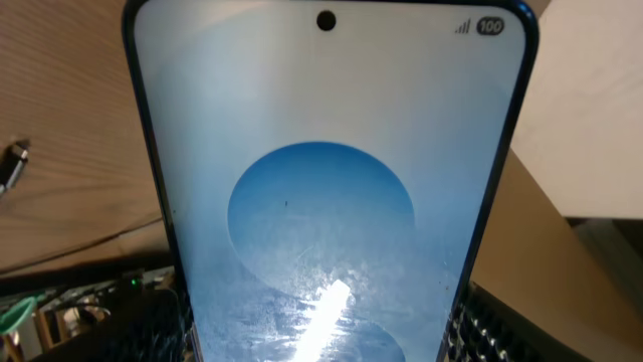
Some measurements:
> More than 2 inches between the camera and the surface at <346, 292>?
Yep
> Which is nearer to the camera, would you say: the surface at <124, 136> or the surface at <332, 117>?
The surface at <332, 117>
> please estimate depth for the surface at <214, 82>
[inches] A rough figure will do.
About 3 inches
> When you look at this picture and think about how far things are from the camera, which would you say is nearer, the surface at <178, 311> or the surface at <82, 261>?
The surface at <178, 311>
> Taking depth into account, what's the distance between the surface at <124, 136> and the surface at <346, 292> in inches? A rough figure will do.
About 9 inches
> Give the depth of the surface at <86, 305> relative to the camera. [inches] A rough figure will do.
About 18 inches
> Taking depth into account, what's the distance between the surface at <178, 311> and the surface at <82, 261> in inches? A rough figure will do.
About 17 inches
